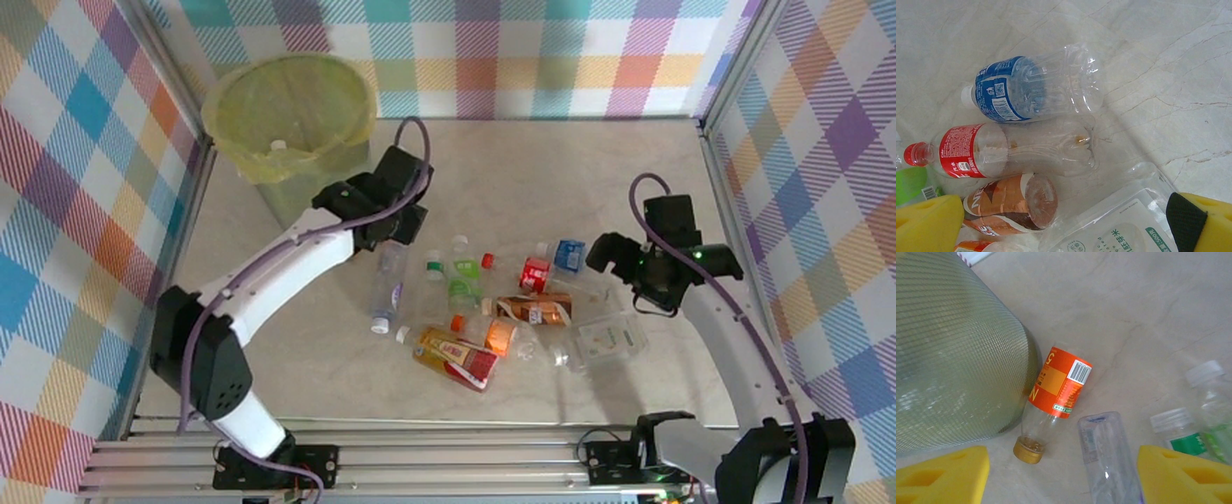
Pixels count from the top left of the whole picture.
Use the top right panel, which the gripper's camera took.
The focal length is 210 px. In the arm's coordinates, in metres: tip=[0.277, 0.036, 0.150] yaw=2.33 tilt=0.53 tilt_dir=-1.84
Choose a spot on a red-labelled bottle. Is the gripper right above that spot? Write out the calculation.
Red-labelled bottle: pixel (1001, 149)
Spot straight below the gripper: (1096, 163)
Error right in the image ≈ -0.095 m
Error up in the image ≈ 0.010 m
Image right, in the arm's axes = (cos(yaw), sin(yaw)) = (cos(2.33), sin(2.33)) = (-0.688, 0.725)
Image up, in the arm's axes = (-sin(yaw), cos(yaw)) = (-0.725, -0.688)
Move = error right * image right + error up * image up = -0.095 * (-0.688, 0.725) + 0.010 * (-0.725, -0.688) = (0.058, -0.076) m
Target = tip + move = (0.277, 0.036) + (0.058, -0.076) = (0.335, -0.040) m
Distance to move = sqrt(0.058^2 + (-0.076)^2) = 0.096 m
Lined up (within 0.02 m)? 0.096 >= 0.02, so no
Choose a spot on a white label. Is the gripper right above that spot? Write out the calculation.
White label: pixel (1122, 223)
Spot straight below the gripper: (1096, 163)
Error right in the image ≈ 0.023 m
Error up in the image ≈ -0.048 m
Image right, in the arm's axes = (cos(yaw), sin(yaw)) = (cos(2.33), sin(2.33)) = (-0.688, 0.725)
Image up, in the arm's axes = (-sin(yaw), cos(yaw)) = (-0.725, -0.688)
Move = error right * image right + error up * image up = 0.023 * (-0.688, 0.725) + (-0.048) * (-0.725, -0.688) = (0.019, 0.050) m
Target = tip + move = (0.277, 0.036) + (0.019, 0.050) = (0.296, 0.086) m
Distance to move = sqrt(0.019^2 + 0.050^2) = 0.053 m
Lined up (within 0.02 m)? 0.053 >= 0.02, so no
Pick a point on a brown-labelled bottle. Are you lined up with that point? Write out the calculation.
Brown-labelled bottle: pixel (1011, 202)
Spot straight below the gripper: (1096, 163)
Error right in the image ≈ -0.078 m
Error up in the image ≈ -0.038 m
Image right, in the arm's axes = (cos(yaw), sin(yaw)) = (cos(2.33), sin(2.33)) = (-0.688, 0.725)
Image up, in the arm's axes = (-sin(yaw), cos(yaw)) = (-0.725, -0.688)
Move = error right * image right + error up * image up = -0.078 * (-0.688, 0.725) + (-0.038) * (-0.725, -0.688) = (0.081, -0.030) m
Target = tip + move = (0.277, 0.036) + (0.081, -0.030) = (0.358, 0.006) m
Distance to move = sqrt(0.081^2 + (-0.030)^2) = 0.086 m
Lined up (within 0.02 m)? 0.086 >= 0.02, so no
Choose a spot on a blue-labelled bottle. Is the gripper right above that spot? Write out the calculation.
Blue-labelled bottle: pixel (1032, 86)
Spot straight below the gripper: (1096, 163)
Error right in the image ≈ -0.050 m
Error up in the image ≈ 0.068 m
Image right, in the arm's axes = (cos(yaw), sin(yaw)) = (cos(2.33), sin(2.33)) = (-0.688, 0.725)
Image up, in the arm's axes = (-sin(yaw), cos(yaw)) = (-0.725, -0.688)
Move = error right * image right + error up * image up = -0.050 * (-0.688, 0.725) + 0.068 * (-0.725, -0.688) = (-0.015, -0.083) m
Target = tip + move = (0.277, 0.036) + (-0.015, -0.083) = (0.262, -0.047) m
Distance to move = sqrt((-0.015)^2 + (-0.083)^2) = 0.084 m
Lined up (within 0.02 m)? 0.084 >= 0.02, so no
